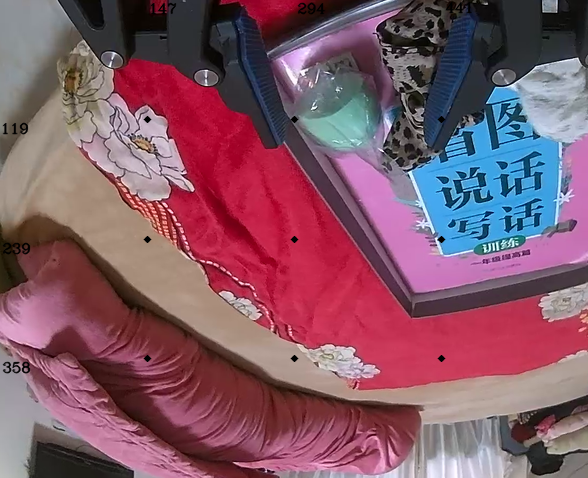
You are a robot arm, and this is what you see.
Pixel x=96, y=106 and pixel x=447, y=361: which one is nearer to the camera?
Pixel x=96, y=106 is closest.
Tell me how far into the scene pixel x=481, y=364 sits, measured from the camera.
Its depth is about 0.53 metres.
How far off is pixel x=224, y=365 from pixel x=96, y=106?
That's roughly 0.59 metres.
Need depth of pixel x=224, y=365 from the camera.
Its depth is about 0.68 metres.
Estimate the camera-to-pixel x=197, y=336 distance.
Its depth is about 0.62 metres.
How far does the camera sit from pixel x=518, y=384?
Roughly 0.73 metres.
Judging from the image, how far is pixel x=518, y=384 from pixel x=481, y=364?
Just about 0.39 metres.
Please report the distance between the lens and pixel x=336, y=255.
0.30 metres.
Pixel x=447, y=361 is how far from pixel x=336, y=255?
~0.40 metres
